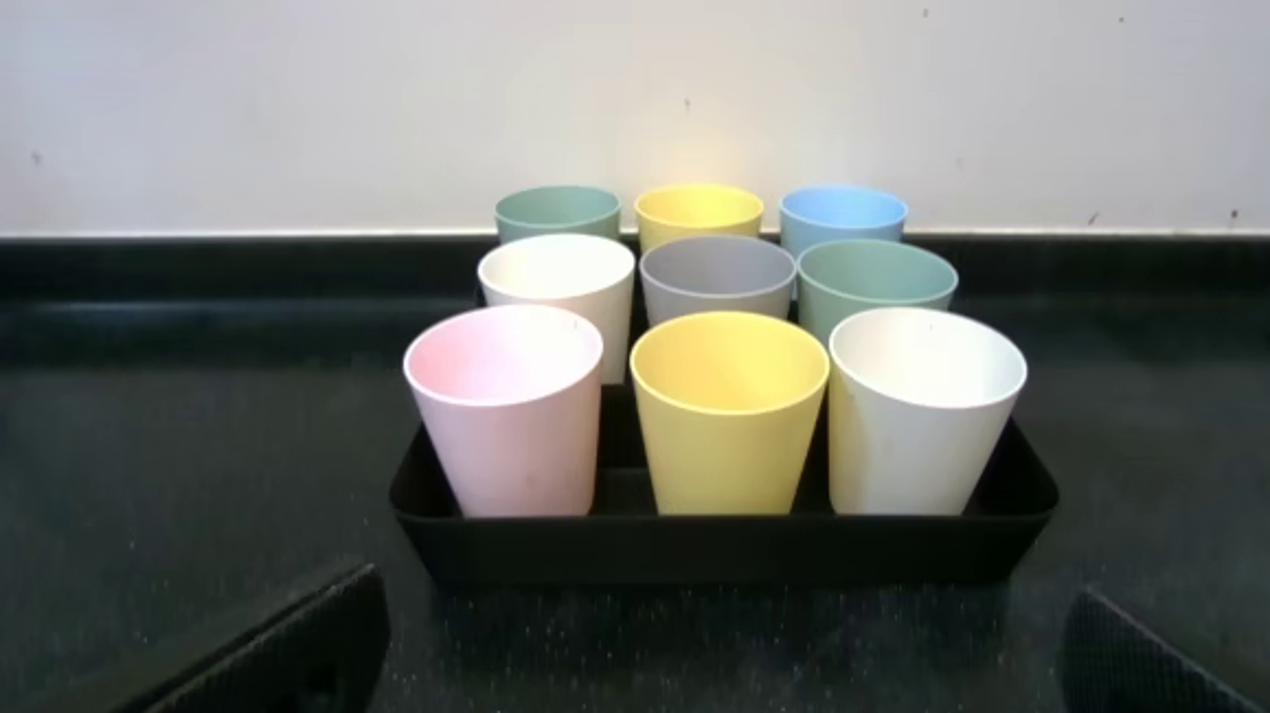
[request] How wide is the white cup @ (x=928, y=376) from the gripper's point of view?
[reply] ~6.3 cm
